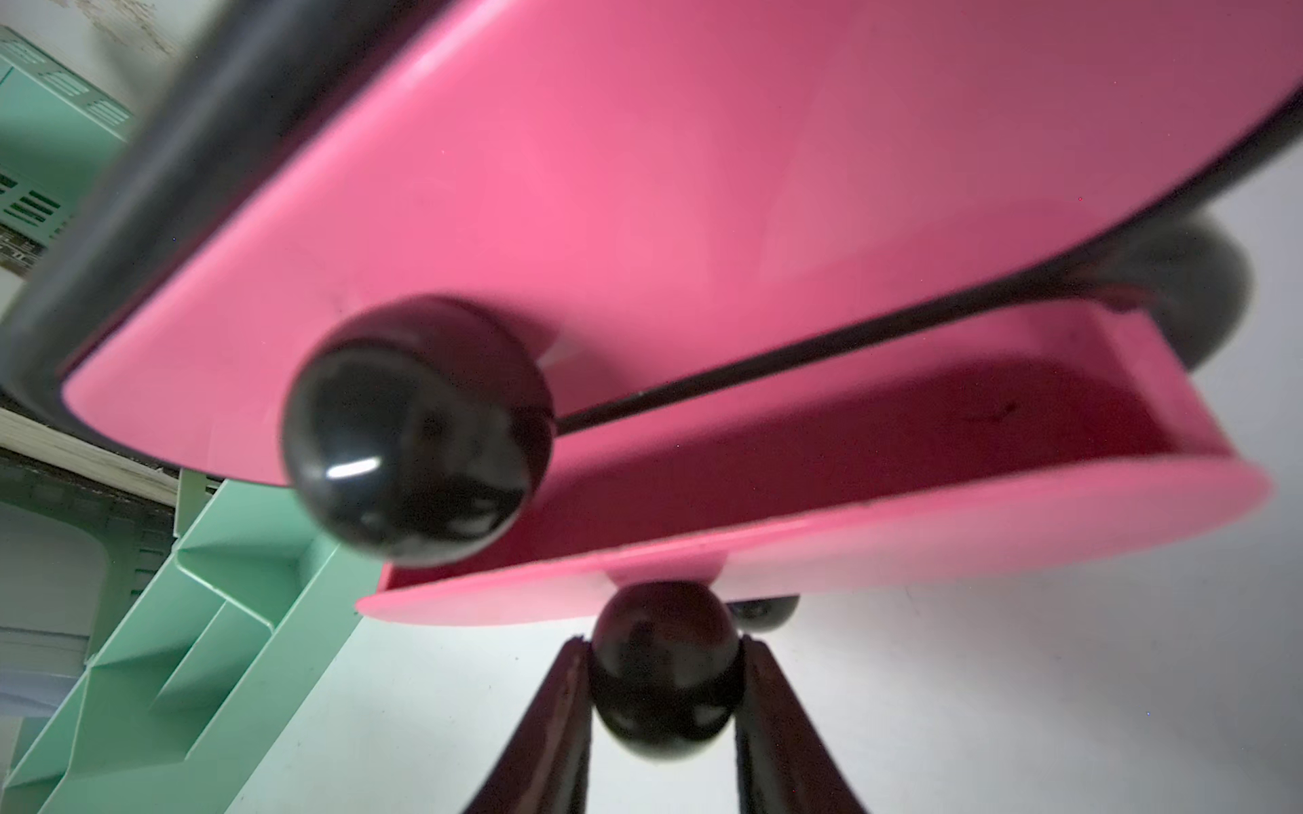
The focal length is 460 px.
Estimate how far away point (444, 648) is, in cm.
25.2
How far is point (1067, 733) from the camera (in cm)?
12.2
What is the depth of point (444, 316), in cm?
5.1
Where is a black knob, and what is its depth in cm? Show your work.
Location: (667, 648)
Edge pixels: (590, 670), (741, 670)
Size in pixels = 741 − 590 = 151 px
Actual size ≈ 2.8 cm
Depth = focal length × actual size ÷ size in pixels = 460 × 2.8 ÷ 151 = 8.5 cm
